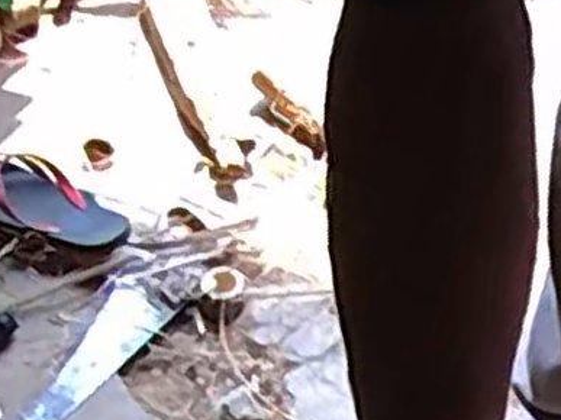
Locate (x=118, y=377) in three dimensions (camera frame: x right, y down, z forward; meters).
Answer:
(-0.188, 0.194, 1.279)

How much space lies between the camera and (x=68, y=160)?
151.4cm

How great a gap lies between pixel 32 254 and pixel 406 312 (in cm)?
101.7

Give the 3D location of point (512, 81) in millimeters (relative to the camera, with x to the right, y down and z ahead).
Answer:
(88, -49, 429)

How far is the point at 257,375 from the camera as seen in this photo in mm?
1306

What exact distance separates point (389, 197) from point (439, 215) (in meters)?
0.02

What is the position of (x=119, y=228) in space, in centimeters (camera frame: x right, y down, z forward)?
(-20.6, 2.3, 141.5)

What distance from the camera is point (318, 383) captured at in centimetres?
127.4

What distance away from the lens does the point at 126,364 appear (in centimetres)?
129.1

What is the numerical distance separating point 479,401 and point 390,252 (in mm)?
67

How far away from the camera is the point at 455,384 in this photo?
1.428ft

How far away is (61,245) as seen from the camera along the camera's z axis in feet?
4.45

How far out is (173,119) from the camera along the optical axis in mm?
1607

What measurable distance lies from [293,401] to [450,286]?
851 mm

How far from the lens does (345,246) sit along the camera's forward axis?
45.0 centimetres

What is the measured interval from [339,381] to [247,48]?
644 mm

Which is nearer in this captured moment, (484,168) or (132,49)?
(484,168)

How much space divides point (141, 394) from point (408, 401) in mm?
869

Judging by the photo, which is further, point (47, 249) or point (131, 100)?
point (131, 100)

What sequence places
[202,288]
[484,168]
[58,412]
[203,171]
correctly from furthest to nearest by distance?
[203,171] > [202,288] > [58,412] > [484,168]

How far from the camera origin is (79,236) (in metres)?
1.37

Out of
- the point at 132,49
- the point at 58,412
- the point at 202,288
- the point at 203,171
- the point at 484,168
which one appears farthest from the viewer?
the point at 132,49
